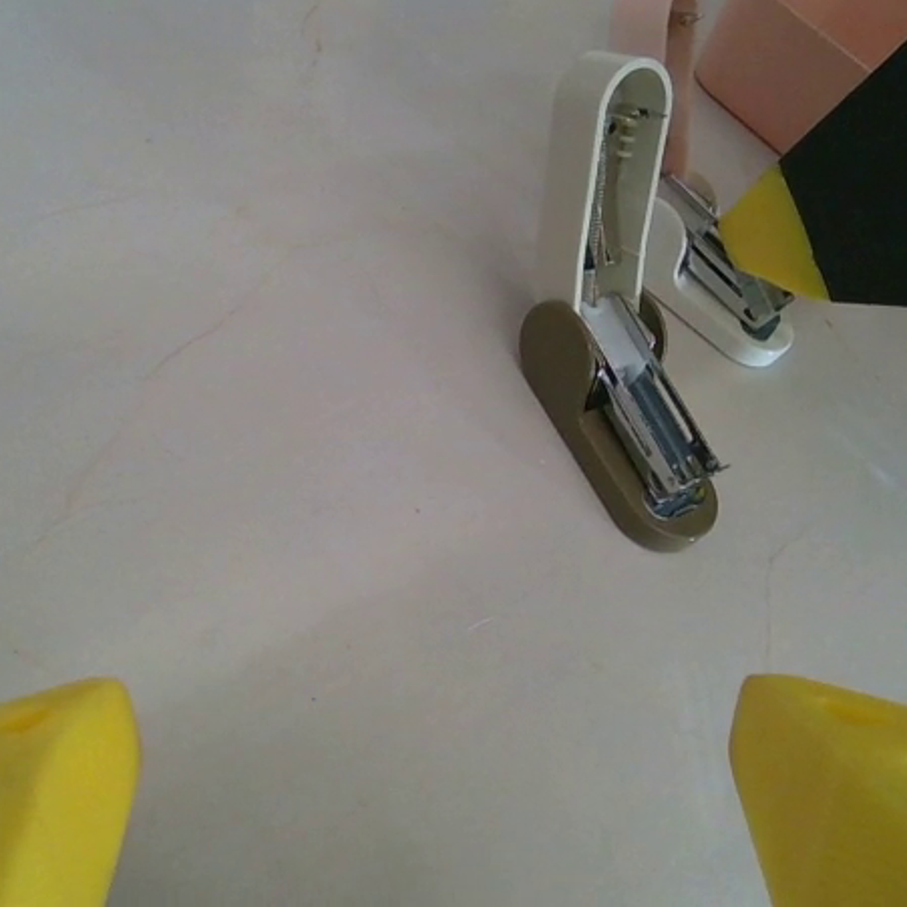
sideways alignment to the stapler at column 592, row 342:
3.7 cm to the right
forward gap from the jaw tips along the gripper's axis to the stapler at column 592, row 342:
10.6 cm
